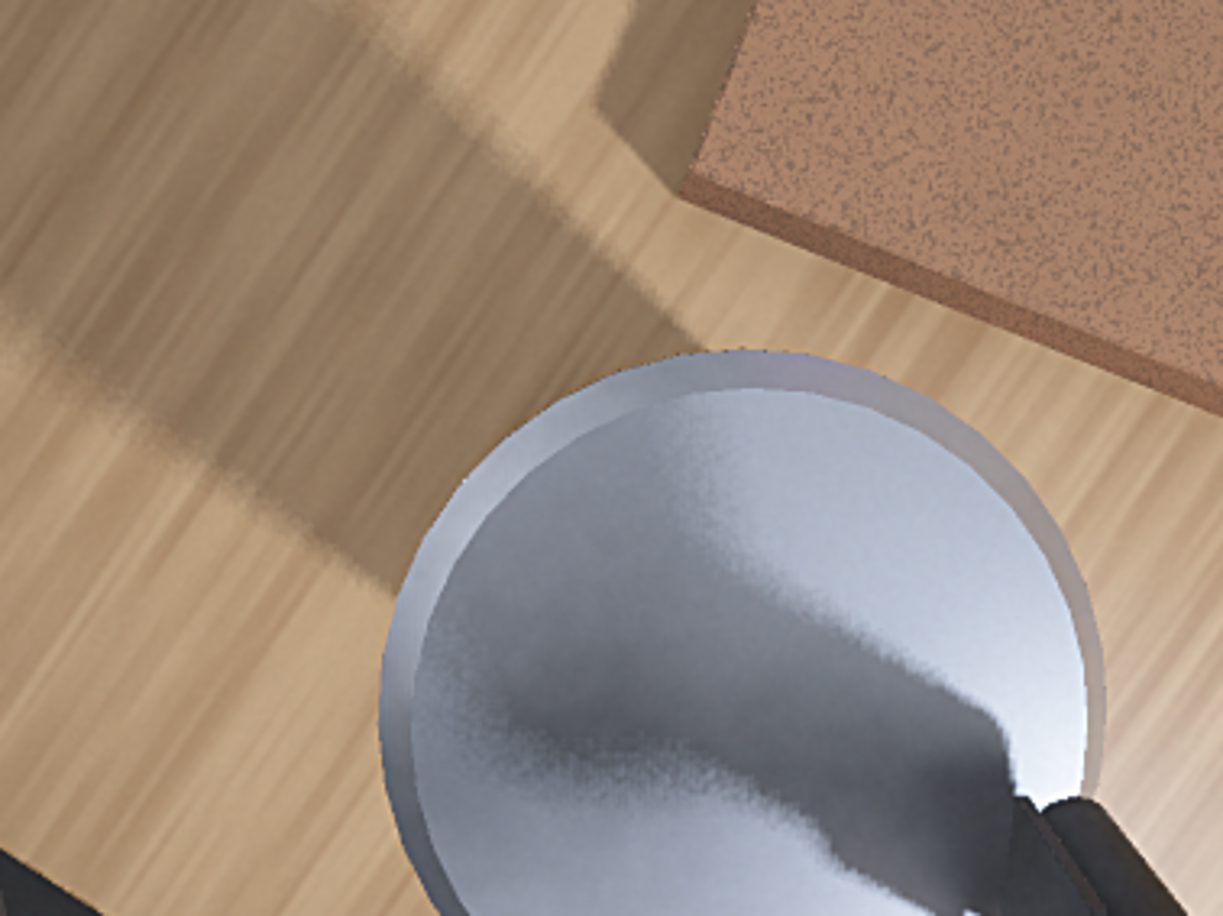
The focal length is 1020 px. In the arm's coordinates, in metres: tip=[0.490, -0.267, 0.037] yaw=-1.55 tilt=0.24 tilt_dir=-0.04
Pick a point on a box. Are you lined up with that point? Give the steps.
Box: at (1095, 108)
Going straight down, the gripper lands at: (511, 875)
Offset right in the picture ≈ 0.100 m
Offset up in the picture ≈ 0.098 m
Picture right, in the arm's axes = (cos(yaw), sin(yaw)) = (cos(-1.55), sin(-1.55)) = (0.021, -1.000)
Picture up, in the arm's axes = (-sin(yaw), cos(yaw)) = (1.000, 0.021)
Move = offset right × picture right + offset up × picture up = 0.100 × (0.021, -1.000) + 0.098 × (1.000, 0.021) = (0.100, -0.098) m
Goal = tip + move = (0.490, -0.267) + (0.100, -0.098) = (0.590, -0.365) m
Distance to move = √(0.100² + (-0.098)²) = 0.140 m
Lined up (within 0.02 m)? 0.140 ≥ 0.02, so no
